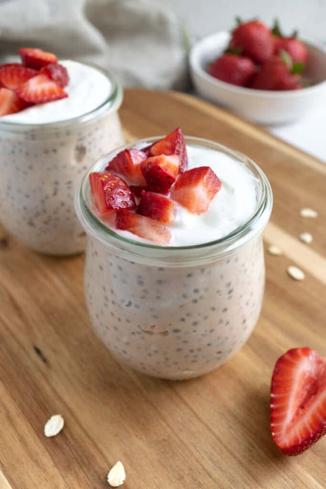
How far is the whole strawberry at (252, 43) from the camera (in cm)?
59.8
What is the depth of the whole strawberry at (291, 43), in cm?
59.9
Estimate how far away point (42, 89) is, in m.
0.40
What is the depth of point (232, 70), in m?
0.59
